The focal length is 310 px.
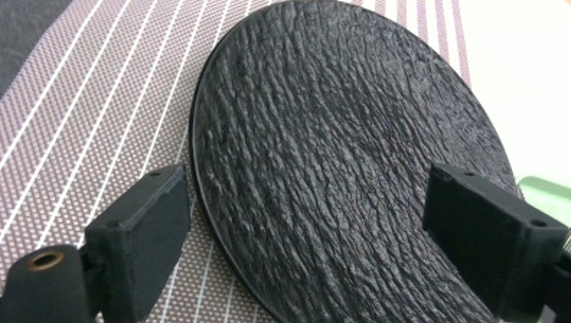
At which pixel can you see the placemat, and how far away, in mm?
[85, 107], 143 mm

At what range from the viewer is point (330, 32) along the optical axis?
0.202 meters

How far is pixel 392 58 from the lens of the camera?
0.712 ft

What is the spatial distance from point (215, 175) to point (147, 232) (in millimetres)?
65

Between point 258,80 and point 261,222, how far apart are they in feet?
0.252

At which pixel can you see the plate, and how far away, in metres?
(352, 159), 0.180 metres

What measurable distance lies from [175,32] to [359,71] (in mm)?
116

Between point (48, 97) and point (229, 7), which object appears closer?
point (48, 97)

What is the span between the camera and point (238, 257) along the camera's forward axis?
0.409ft

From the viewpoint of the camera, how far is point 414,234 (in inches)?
6.97

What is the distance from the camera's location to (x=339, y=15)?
0.678 feet

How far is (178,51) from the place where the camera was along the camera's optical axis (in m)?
0.173

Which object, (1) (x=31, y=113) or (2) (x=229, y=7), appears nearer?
(1) (x=31, y=113)

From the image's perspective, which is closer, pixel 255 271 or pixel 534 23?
pixel 255 271

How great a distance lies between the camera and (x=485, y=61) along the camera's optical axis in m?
0.297

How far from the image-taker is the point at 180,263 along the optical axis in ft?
0.442

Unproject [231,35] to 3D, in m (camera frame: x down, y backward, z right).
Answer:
(-0.066, -0.163, -0.028)

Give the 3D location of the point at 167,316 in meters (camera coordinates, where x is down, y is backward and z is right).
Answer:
(0.062, -0.125, -0.047)

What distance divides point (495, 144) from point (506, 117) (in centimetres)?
8.4
